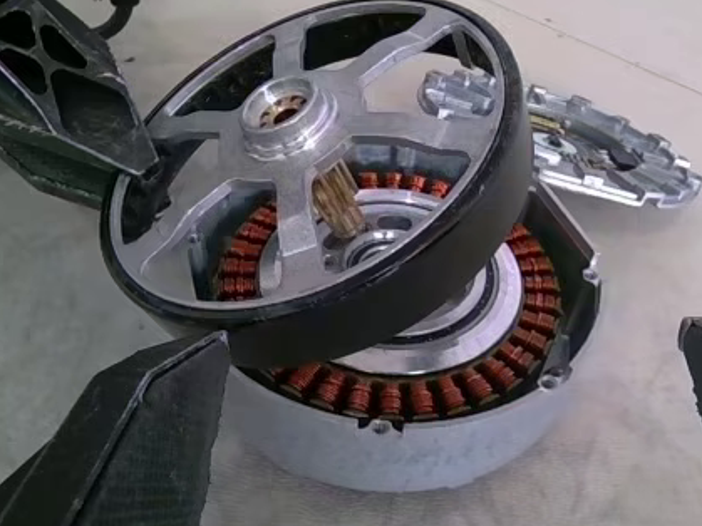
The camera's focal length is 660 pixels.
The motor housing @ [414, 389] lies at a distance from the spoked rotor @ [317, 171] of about 0.046 metres.
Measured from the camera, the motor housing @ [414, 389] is 0.129 metres away.
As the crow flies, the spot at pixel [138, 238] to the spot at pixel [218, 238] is 0.020 metres.
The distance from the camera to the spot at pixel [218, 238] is 0.147 metres.
